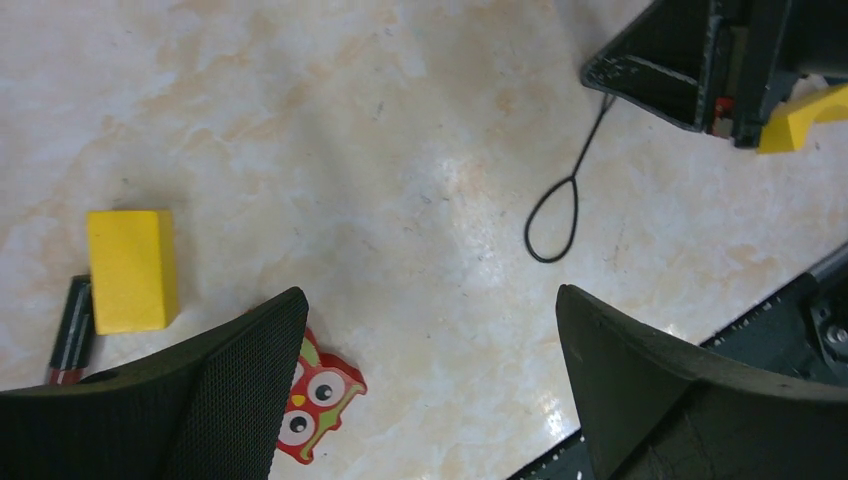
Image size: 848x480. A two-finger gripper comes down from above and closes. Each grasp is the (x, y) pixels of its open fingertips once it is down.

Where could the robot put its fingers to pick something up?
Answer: [[82, 254], [200, 269]]

